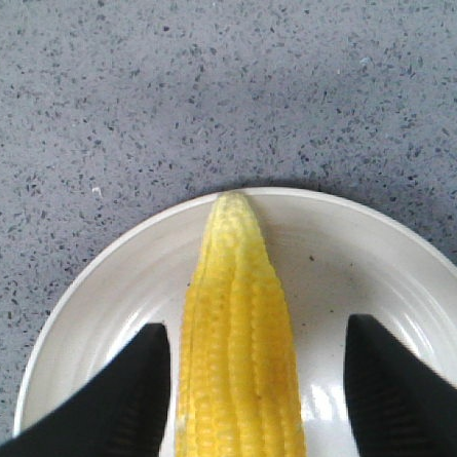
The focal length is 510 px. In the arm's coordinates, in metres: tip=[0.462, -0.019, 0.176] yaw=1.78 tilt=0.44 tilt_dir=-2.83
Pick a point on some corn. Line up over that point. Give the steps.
Corn: at (239, 423)
Where the gripper would land: (260, 327)
Offset right in the picture ≈ -0.006 m
Offset up in the picture ≈ -0.026 m
Picture right, in the arm's axes = (cos(yaw), sin(yaw)) = (cos(1.78), sin(1.78)) = (-0.208, 0.978)
Picture up, in the arm's axes = (-sin(yaw), cos(yaw)) = (-0.978, -0.208)
Move = offset right × picture right + offset up × picture up = -0.006 × (-0.208, 0.978) + (-0.026) × (-0.978, -0.208) = (0.027, 0.000) m
Goal = tip + move = (0.462, -0.019) + (0.027, 0.000) = (0.489, -0.019) m
Distance to move = √(0.027² + 0.000²) = 0.027 m
Lined up to begin with (within 0.02 m)? 0.027 ≥ 0.02, so no
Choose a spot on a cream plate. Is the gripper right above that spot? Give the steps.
Cream plate: at (344, 259)
Where the gripper would land: (260, 327)
Offset right in the picture ≈ 0.034 m
Offset up in the picture ≈ 0.022 m
Picture right, in the arm's axes = (cos(yaw), sin(yaw)) = (cos(1.78), sin(1.78)) = (-0.208, 0.978)
Picture up, in the arm's axes = (-sin(yaw), cos(yaw)) = (-0.978, -0.208)
Move = offset right × picture right + offset up × picture up = 0.034 × (-0.208, 0.978) + 0.022 × (-0.978, -0.208) = (-0.029, 0.029) m
Goal = tip + move = (0.462, -0.019) + (-0.029, 0.029) = (0.433, 0.010) m
Distance to move = √((-0.029)² + 0.029²) = 0.041 m
Lined up (within 0.02 m)? 0.041 ≥ 0.02, so no
